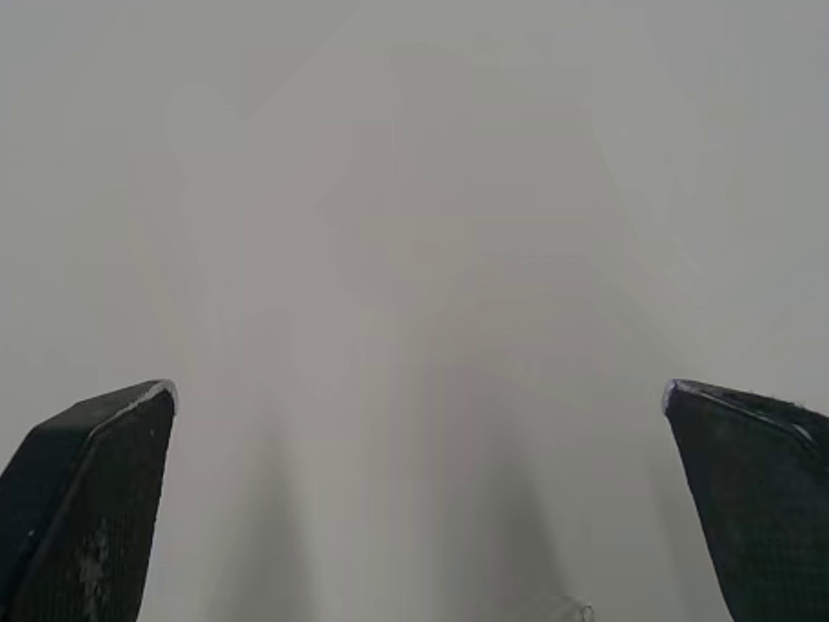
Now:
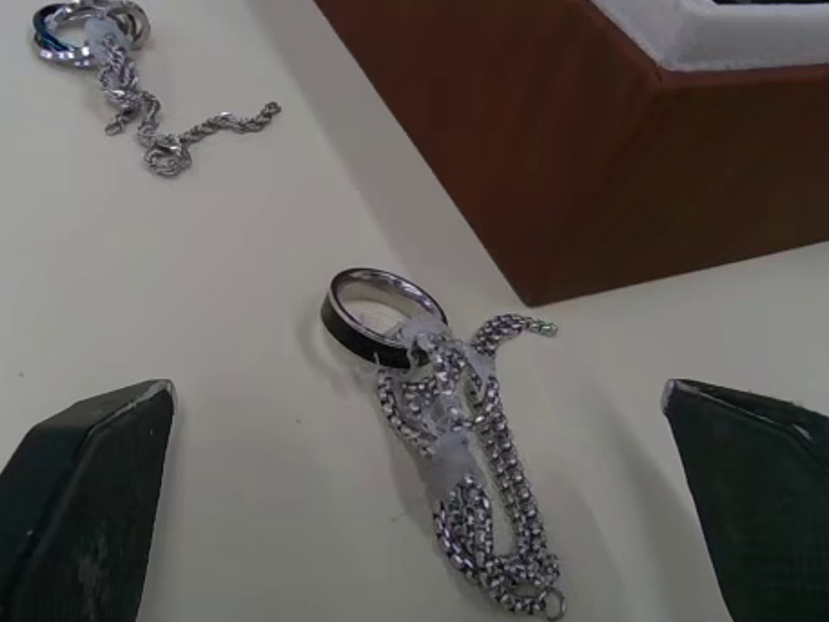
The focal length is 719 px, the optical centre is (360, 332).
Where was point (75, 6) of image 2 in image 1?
out of view
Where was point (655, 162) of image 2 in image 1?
out of view
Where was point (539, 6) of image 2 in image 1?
out of view
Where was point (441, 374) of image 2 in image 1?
out of view
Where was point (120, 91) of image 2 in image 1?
out of view
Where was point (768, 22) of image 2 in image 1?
out of view
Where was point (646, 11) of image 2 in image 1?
out of view
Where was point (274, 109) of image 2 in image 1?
out of view
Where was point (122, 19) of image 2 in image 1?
out of view
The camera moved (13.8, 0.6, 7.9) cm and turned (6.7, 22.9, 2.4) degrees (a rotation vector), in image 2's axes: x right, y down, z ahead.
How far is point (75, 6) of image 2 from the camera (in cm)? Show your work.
Match in image 1: out of view, so can't triangulate
Depth ≈ 16.0 cm
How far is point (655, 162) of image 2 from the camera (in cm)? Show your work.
Match in image 1: out of view, so can't triangulate
Depth ≈ 11.7 cm
